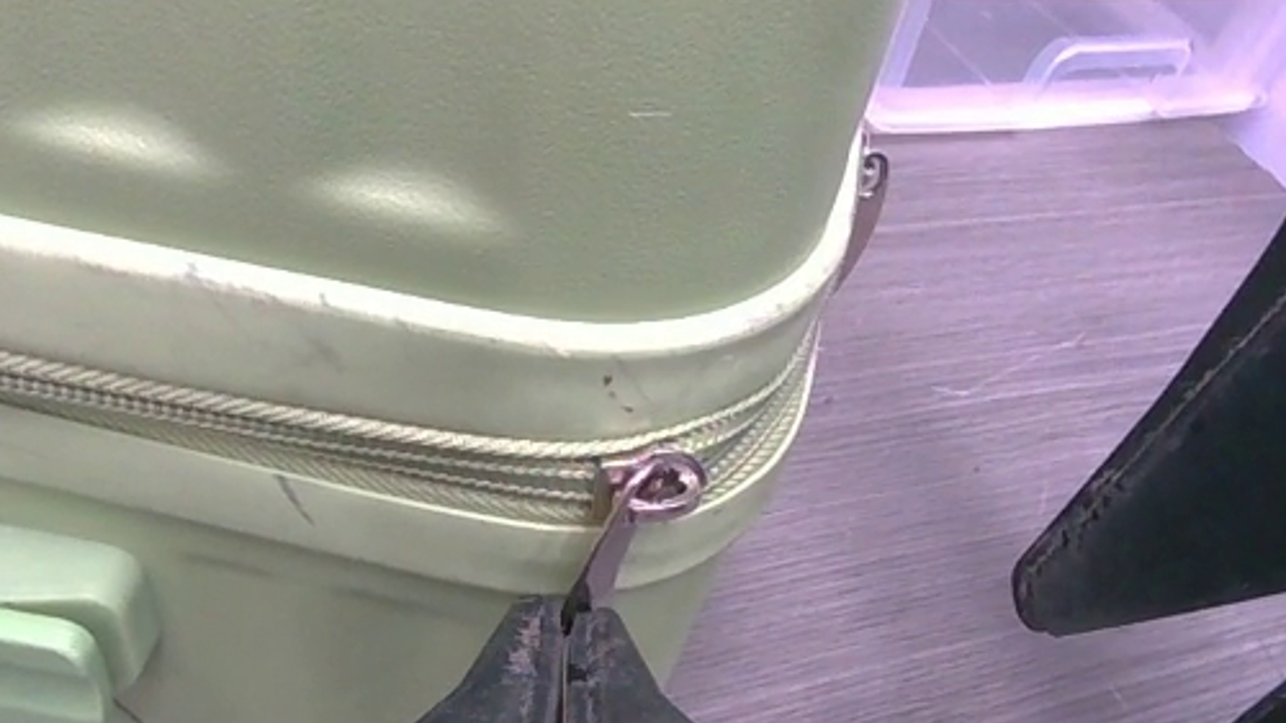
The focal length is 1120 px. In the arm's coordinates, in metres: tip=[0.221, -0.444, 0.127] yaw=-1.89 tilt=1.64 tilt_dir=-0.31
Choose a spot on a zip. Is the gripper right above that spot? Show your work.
Zip: pixel (510, 477)
Spot straight below the gripper: (562, 636)
Offset right in the picture ≈ -0.010 m
Offset up in the picture ≈ 0.005 m
Picture right, in the arm's axes = (cos(yaw), sin(yaw)) = (cos(-1.89), sin(-1.89)) = (-0.314, -0.949)
Picture up, in the arm's axes = (-sin(yaw), cos(yaw)) = (0.949, -0.314)
Move = offset right × picture right + offset up × picture up = -0.010 × (-0.314, -0.949) + 0.005 × (0.949, -0.314) = (0.008, 0.008) m
New position = tip + move = (0.221, -0.444) + (0.008, 0.008) = (0.229, -0.436) m
Distance to move = √(0.008² + 0.008²) = 0.011 m
Lined up (within 0.02 m)? 0.011 < 0.02, so yes
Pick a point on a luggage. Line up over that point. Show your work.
Luggage: pixel (129, 245)
Spot straight below the gripper: (562, 636)
Offset right in the picture ≈ -0.055 m
Offset up in the picture ≈ 0.012 m
Picture right, in the arm's axes = (cos(yaw), sin(yaw)) = (cos(-1.89), sin(-1.89)) = (-0.314, -0.949)
Picture up, in the arm's axes = (-sin(yaw), cos(yaw)) = (0.949, -0.314)
Move = offset right × picture right + offset up × picture up = -0.055 × (-0.314, -0.949) + 0.012 × (0.949, -0.314) = (0.029, 0.048) m
New position = tip + move = (0.221, -0.444) + (0.029, 0.048) = (0.250, -0.396) m
Distance to move = √(0.029² + 0.048²) = 0.056 m
Lined up to begin with (within 0.02 m)? 0.056 ≥ 0.02, so no
